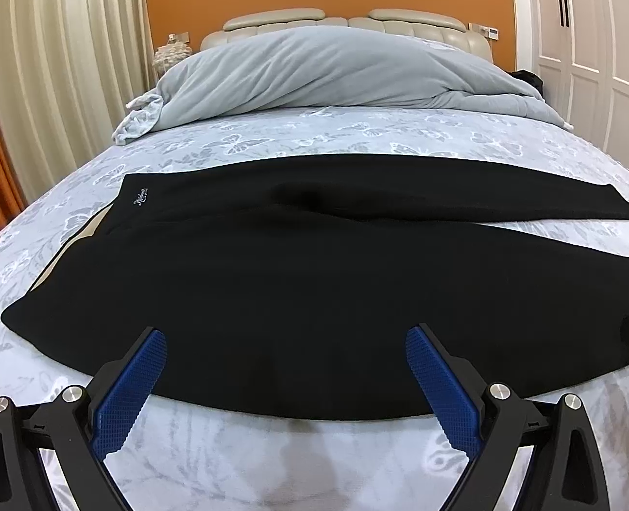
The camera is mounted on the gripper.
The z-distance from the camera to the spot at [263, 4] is 145.3 centimetres.
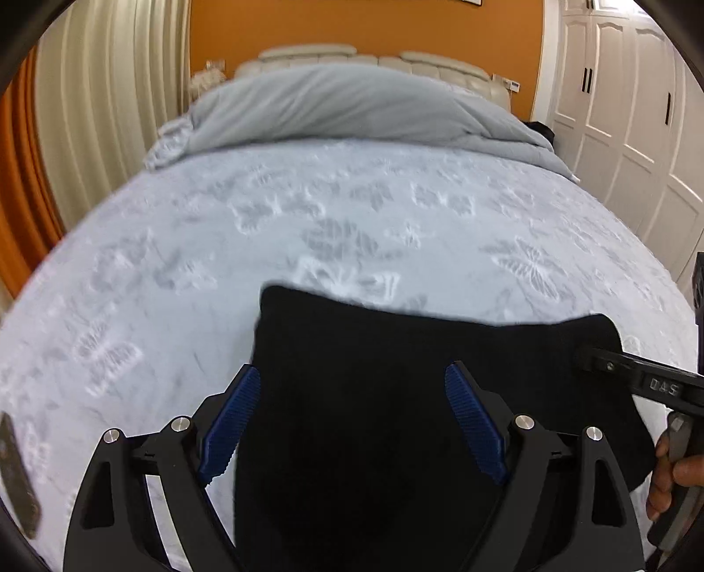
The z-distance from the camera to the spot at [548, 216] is 48.4 centimetres.
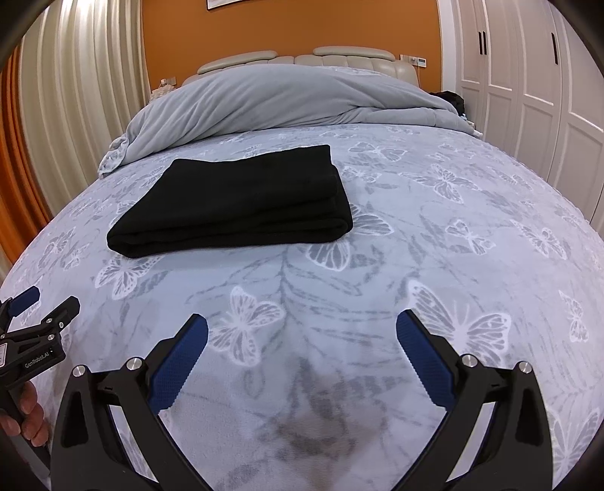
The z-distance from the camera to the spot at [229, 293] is 20.7 centimetres.
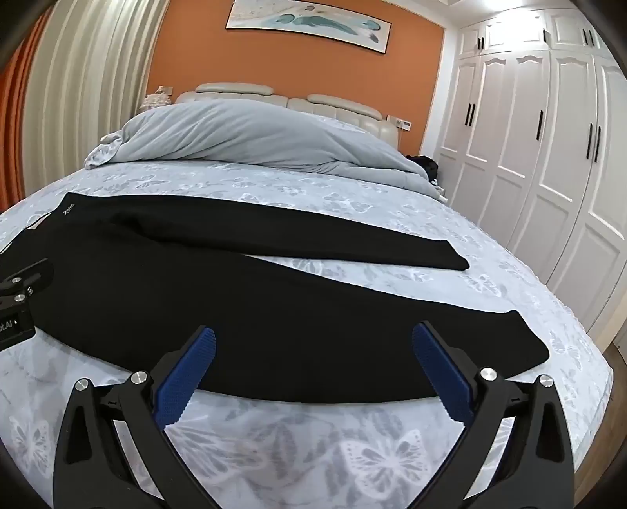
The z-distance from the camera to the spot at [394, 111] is 183.9 centimetres.
